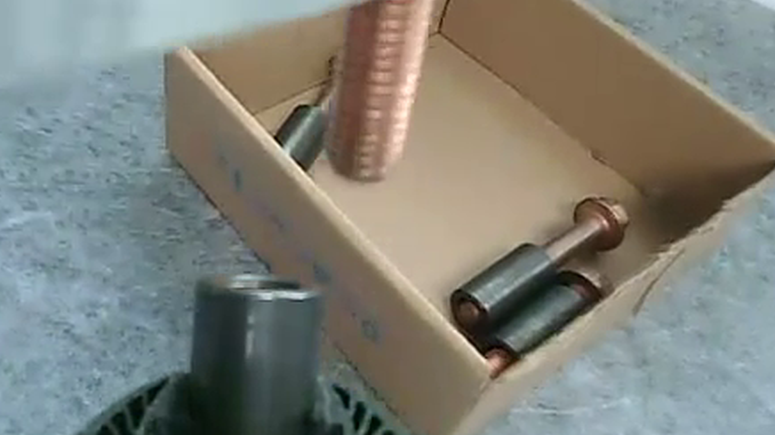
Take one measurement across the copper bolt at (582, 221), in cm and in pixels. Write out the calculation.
Physical size ≈ 1.8 cm
Edges: (578, 204), (591, 250)
Apparent size = √((591 − 578)² + (250 − 204)²) = 48 px
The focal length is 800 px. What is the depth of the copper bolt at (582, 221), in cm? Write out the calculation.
Depth = focal length × physical size / apparent size = 800 × 1.8 / 48 = 30.0 cm
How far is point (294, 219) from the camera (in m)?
0.24
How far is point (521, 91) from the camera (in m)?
0.34
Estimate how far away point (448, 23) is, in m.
0.35
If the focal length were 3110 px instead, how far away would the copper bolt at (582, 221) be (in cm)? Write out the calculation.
Depth = focal length × physical size / apparent size = 3110 × 1.8 / 48 = 116.6 cm
